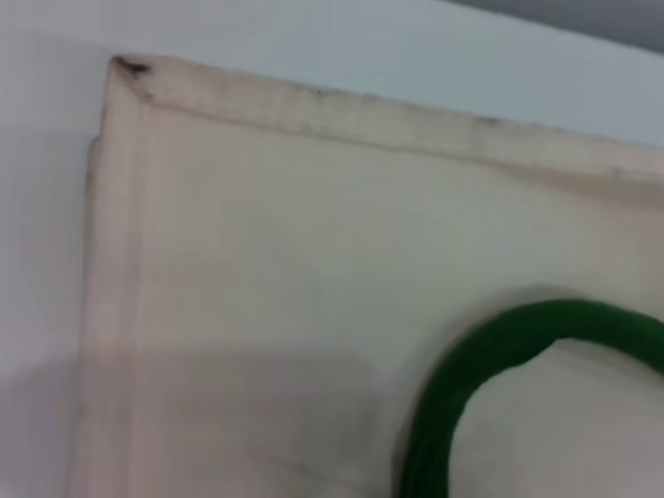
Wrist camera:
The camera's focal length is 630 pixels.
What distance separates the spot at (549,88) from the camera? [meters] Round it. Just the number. 0.32
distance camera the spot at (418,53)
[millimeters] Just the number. 288
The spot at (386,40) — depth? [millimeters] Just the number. 282
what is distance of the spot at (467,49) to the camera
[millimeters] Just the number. 304
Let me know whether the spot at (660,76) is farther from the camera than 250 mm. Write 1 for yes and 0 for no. 1
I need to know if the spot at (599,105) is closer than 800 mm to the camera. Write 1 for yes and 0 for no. 1
